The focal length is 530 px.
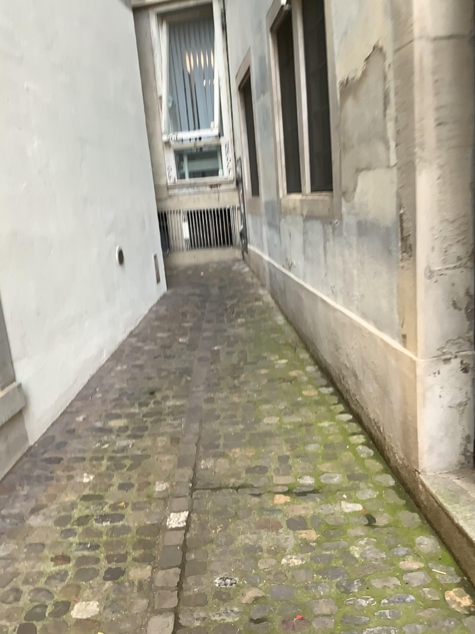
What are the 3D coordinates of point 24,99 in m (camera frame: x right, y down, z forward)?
(-1.20, -1.20, 2.99)

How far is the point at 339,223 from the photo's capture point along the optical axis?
2.86 meters

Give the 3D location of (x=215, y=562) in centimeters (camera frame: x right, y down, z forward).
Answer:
(-8, 93, 194)

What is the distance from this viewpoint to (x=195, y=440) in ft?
9.07

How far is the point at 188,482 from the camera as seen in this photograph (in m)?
2.41

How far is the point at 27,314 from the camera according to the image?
2.88 m

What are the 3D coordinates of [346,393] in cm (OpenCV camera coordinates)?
(64, 48, 305)

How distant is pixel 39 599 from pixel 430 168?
2039 mm

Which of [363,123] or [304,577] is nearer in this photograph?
[304,577]

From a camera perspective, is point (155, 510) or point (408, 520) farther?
point (155, 510)

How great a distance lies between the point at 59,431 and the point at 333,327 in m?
1.67

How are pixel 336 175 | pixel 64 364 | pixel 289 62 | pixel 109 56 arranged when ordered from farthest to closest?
1. pixel 109 56
2. pixel 289 62
3. pixel 64 364
4. pixel 336 175

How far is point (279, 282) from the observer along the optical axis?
4781 mm

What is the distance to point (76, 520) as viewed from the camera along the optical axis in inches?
86.8

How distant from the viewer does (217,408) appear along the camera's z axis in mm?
3086

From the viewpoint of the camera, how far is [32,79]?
3100 millimetres

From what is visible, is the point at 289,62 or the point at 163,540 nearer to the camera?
the point at 163,540

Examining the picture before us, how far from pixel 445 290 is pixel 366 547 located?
0.99 metres

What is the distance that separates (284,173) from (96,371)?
7.09ft

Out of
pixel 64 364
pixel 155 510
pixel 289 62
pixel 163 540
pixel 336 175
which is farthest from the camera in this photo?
pixel 289 62

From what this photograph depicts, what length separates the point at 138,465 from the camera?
2.57 meters

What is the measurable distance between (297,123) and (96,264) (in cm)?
182

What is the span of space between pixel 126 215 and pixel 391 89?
3263mm
